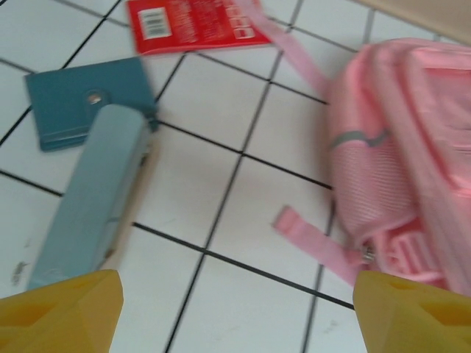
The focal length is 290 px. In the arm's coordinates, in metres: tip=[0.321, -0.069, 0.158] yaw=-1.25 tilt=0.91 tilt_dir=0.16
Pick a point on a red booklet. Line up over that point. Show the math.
Red booklet: pixel (195, 21)
Spot straight below the gripper: (200, 300)
Gap right in the picture ≈ -0.021 m
Gap up in the picture ≈ 0.295 m
Picture right, in the arm's axes = (cos(yaw), sin(yaw)) = (cos(-1.25), sin(-1.25)) = (0.315, -0.949)
Picture up, in the arm's axes = (-sin(yaw), cos(yaw)) = (0.949, 0.315)
Move = gap right × picture right + gap up × picture up = -0.021 × (0.315, -0.949) + 0.295 × (0.949, 0.315) = (0.273, 0.113) m
Target = tip + move = (0.321, -0.069) + (0.273, 0.113) = (0.594, 0.044) m
Distance to move = √(0.273² + 0.113²) = 0.295 m
Already lined up (within 0.02 m)? 0.295 ≥ 0.02, so no
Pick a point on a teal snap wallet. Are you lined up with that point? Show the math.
Teal snap wallet: pixel (85, 99)
Spot straight below the gripper: (200, 300)
Gap right in the picture ≈ -0.112 m
Gap up in the picture ≈ 0.166 m
Picture right, in the arm's axes = (cos(yaw), sin(yaw)) = (cos(-1.25), sin(-1.25)) = (0.315, -0.949)
Picture up, in the arm's axes = (-sin(yaw), cos(yaw)) = (0.949, 0.315)
Move = gap right × picture right + gap up × picture up = -0.112 × (0.315, -0.949) + 0.166 × (0.949, 0.315) = (0.122, 0.159) m
Target = tip + move = (0.321, -0.069) + (0.122, 0.159) = (0.443, 0.090) m
Distance to move = √(0.122² + 0.159²) = 0.200 m
Lined up (within 0.02 m)? 0.200 ≥ 0.02, so no
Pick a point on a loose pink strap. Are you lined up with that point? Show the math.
Loose pink strap: pixel (313, 239)
Spot straight below the gripper: (200, 300)
Gap right in the picture ≈ 0.098 m
Gap up in the picture ≈ 0.052 m
Picture right, in the arm's axes = (cos(yaw), sin(yaw)) = (cos(-1.25), sin(-1.25)) = (0.315, -0.949)
Picture up, in the arm's axes = (-sin(yaw), cos(yaw)) = (0.949, 0.315)
Move = gap right × picture right + gap up × picture up = 0.098 × (0.315, -0.949) + 0.052 × (0.949, 0.315) = (0.080, -0.077) m
Target = tip + move = (0.321, -0.069) + (0.080, -0.077) = (0.401, -0.146) m
Distance to move = √(0.080² + (-0.077)²) = 0.111 m
Lined up (within 0.02 m)? 0.111 ≥ 0.02, so no
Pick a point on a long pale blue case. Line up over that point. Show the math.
Long pale blue case: pixel (92, 198)
Spot straight below the gripper: (200, 300)
Gap right in the picture ≈ -0.076 m
Gap up in the picture ≈ 0.059 m
Picture right, in the arm's axes = (cos(yaw), sin(yaw)) = (cos(-1.25), sin(-1.25)) = (0.315, -0.949)
Picture up, in the arm's axes = (-sin(yaw), cos(yaw)) = (0.949, 0.315)
Move = gap right × picture right + gap up × picture up = -0.076 × (0.315, -0.949) + 0.059 × (0.949, 0.315) = (0.032, 0.091) m
Target = tip + move = (0.321, -0.069) + (0.032, 0.091) = (0.353, 0.022) m
Distance to move = √(0.032² + 0.091²) = 0.096 m
Already lined up (within 0.02 m)? 0.096 ≥ 0.02, so no
